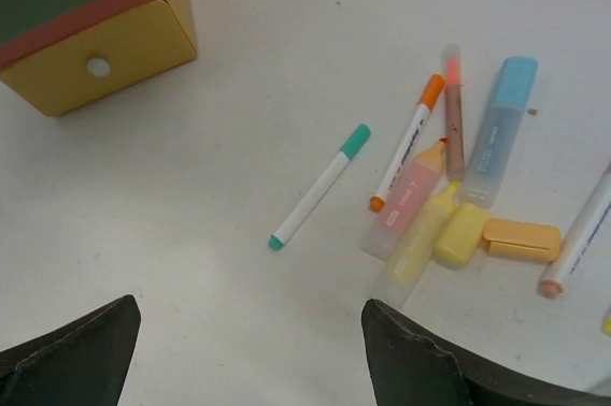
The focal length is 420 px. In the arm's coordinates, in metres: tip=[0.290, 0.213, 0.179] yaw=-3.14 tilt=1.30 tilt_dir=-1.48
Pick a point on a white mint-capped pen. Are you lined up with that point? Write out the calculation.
White mint-capped pen: at (318, 188)
Where the gripper would land, going straight down: (328, 373)
Offset right in the image ≈ 0.000 m
Offset up in the image ≈ 0.141 m
Image right, in the arm's axes = (cos(yaw), sin(yaw)) = (cos(-3.14), sin(-3.14)) = (-1.000, -0.002)
Image up, in the arm's axes = (-sin(yaw), cos(yaw)) = (0.002, -1.000)
Move = offset right · image right + offset up · image up = 0.000 · (-1.000, -0.002) + 0.141 · (0.002, -1.000) = (0.000, -0.141) m
New position = tip + move = (0.290, 0.213) + (0.000, -0.141) = (0.290, 0.072) m
Length of the move = √(0.000² + (-0.141)²) = 0.141 m
Lined up (within 0.02 m)? 0.141 ≥ 0.02, so no
